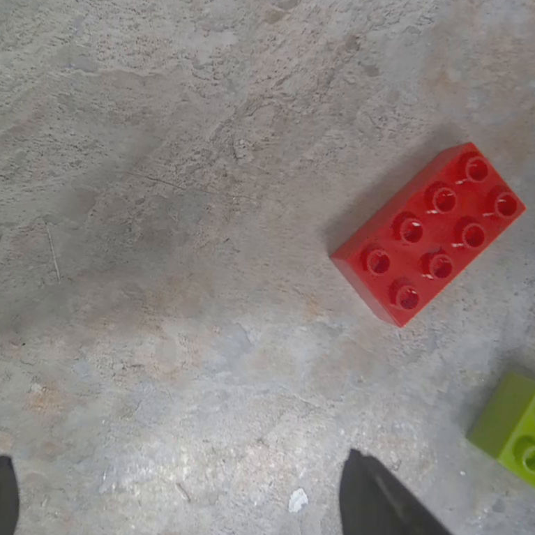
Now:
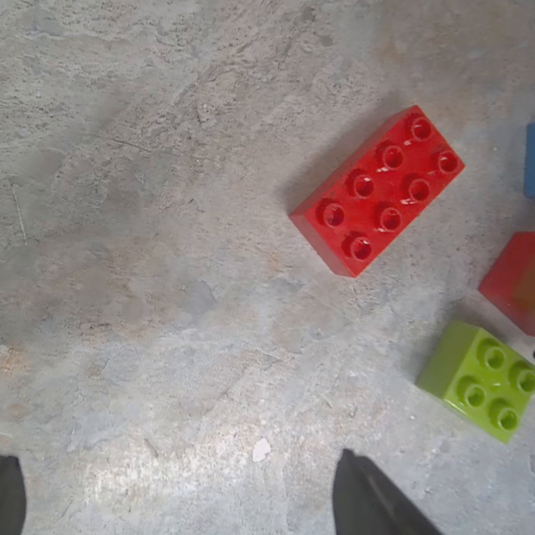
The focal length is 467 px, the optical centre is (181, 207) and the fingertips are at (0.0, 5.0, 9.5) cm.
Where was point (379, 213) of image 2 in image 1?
[428, 260]
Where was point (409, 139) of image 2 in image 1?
[463, 180]
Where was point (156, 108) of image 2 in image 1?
[191, 144]
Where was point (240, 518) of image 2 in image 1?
out of view
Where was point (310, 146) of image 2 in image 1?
[353, 183]
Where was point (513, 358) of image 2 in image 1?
out of view
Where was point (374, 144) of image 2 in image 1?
[423, 185]
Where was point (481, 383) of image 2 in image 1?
out of view
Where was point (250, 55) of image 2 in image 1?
[289, 88]
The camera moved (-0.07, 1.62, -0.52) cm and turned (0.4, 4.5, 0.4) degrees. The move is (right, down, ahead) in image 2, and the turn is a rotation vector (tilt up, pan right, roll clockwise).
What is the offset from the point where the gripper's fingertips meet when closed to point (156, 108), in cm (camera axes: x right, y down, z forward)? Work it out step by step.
In image 1: (191, 144)
Lens distortion: small
With the camera's turn undone = (191, 144) rotated by (-0.4, -4.5, -0.4) degrees = (154, 147)
Shift in y = 147 - 108 = 39 px
Pixels from centre = 147 - 207 = -60 px
Depth = (focal length × move down - pixels from centre × move ahead) / shift = (467 × 1.62 - (-60) × (-0.52)) / 39 = (756.54 - 31.2) / 39 = 725.34 / 39 = 18.6 cm
Right of the camera ≈ -1.0 cm
Down from the camera ≈ -3.7 cm
Offset = (right, down, depth) - fingertips = (-1.0, -3.7, 18.6) - (0.0, 5.0, 9.5) = (-1.0, -8.7, 9.1) cm
Between the fingers? no
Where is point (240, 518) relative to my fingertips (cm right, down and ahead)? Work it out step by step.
In image 1: out of view, so can't triangulate
Depth ≈ 18.9 cm
Right of the camera ≈ 2.4 cm
Down from the camera ≈ 11.8 cm
Offset = (right, down, depth) - fingertips = (2.4, 11.8, 18.9) - (0.0, 5.0, 9.5) = (2.4, 6.8, 9.4) cm
Between the fingers? no
